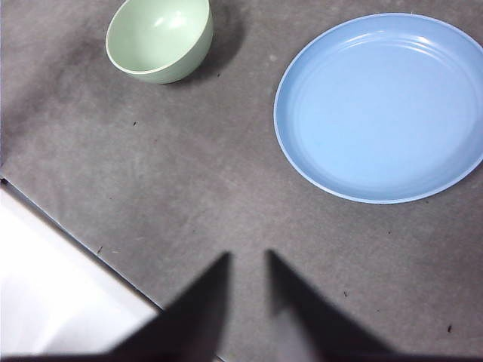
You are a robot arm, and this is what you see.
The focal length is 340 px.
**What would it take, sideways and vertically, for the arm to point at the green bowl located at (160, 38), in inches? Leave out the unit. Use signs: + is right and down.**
-4.5, -3.3

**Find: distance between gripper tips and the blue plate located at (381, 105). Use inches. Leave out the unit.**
10.9

